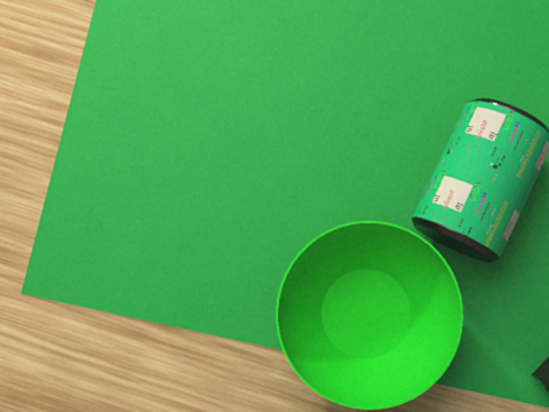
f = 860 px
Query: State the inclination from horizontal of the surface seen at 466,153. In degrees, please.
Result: roughly 38 deg
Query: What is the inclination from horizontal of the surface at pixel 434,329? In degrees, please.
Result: roughly 55 deg
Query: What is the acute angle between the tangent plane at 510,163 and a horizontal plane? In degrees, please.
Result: roughly 16 deg
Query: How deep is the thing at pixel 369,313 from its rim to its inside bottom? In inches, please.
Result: roughly 2.2 inches
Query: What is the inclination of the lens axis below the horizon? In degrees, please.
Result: roughly 82 deg
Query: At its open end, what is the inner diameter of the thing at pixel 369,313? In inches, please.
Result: roughly 5.3 inches
